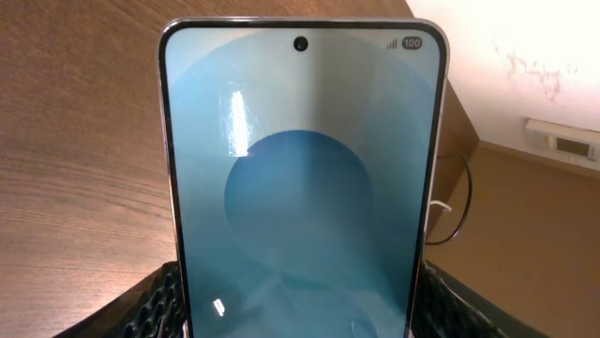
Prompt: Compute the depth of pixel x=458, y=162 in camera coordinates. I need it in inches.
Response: That's 33.2 in.

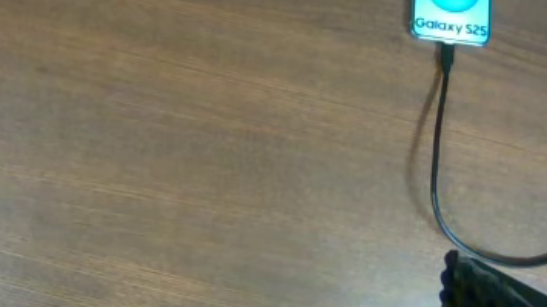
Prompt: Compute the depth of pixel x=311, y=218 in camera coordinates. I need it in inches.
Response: That's 16.3 in.

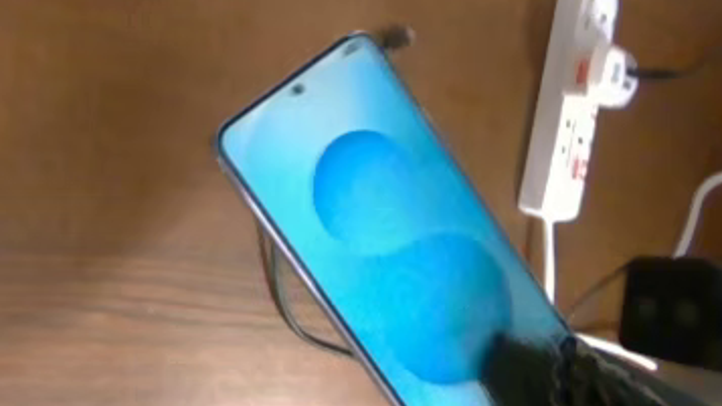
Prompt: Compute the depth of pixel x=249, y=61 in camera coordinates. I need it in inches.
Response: That's 15.7 in.

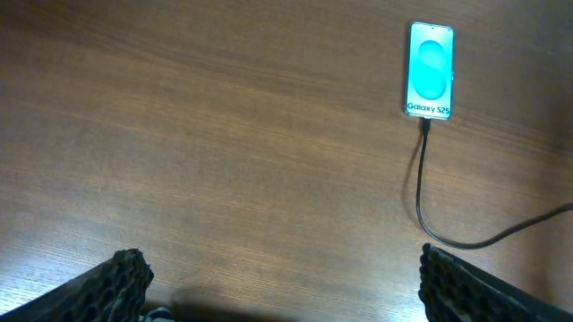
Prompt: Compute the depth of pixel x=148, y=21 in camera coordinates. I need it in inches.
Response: That's 16.1 in.

